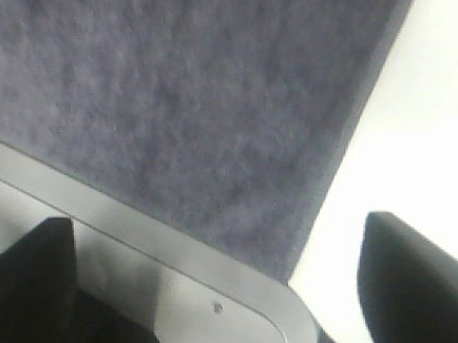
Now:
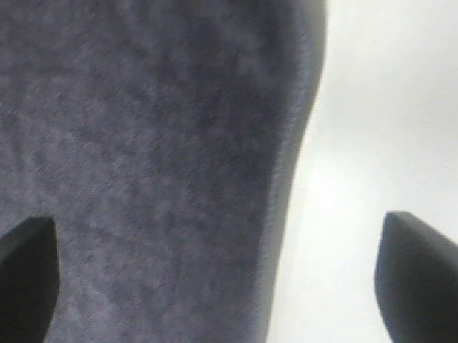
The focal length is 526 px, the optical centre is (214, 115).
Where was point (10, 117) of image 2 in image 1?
out of view
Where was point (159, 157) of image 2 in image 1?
out of view
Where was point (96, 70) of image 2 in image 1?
out of view
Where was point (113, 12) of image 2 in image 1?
out of view
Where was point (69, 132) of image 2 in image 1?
out of view
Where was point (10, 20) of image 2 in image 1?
out of view
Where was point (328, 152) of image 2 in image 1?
out of view
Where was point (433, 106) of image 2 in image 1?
out of view
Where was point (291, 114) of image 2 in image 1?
out of view
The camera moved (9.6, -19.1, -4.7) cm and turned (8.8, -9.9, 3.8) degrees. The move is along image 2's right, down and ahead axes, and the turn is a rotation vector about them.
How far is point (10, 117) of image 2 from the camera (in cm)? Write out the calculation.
Match in image 1: out of view, so can't triangulate
Depth ≈ 28.8 cm
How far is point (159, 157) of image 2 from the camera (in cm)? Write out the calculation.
Match in image 1: out of view, so can't triangulate
Depth ≈ 24.8 cm
